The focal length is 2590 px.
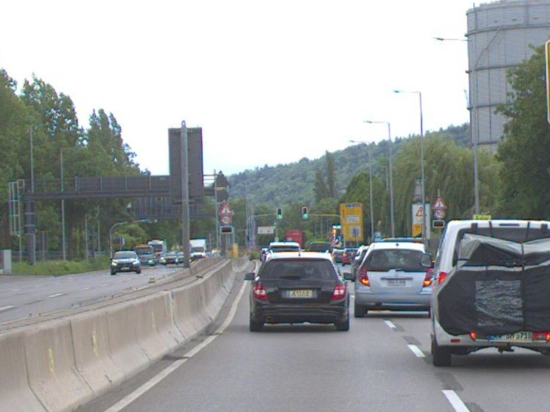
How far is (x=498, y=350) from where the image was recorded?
31.4 meters

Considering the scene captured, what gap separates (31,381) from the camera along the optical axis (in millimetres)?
21062

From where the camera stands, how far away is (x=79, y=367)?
24327 millimetres

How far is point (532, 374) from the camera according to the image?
30.7 metres

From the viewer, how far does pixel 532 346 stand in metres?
30.7

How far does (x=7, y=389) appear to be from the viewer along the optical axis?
19.5 meters
